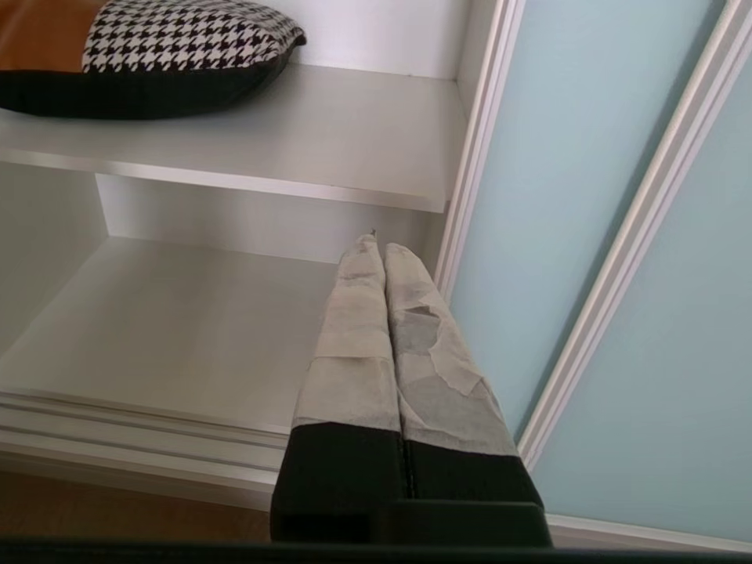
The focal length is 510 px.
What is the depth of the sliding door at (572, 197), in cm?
50.0
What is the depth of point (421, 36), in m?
0.873
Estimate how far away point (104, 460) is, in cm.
79.0
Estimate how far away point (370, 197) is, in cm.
55.5
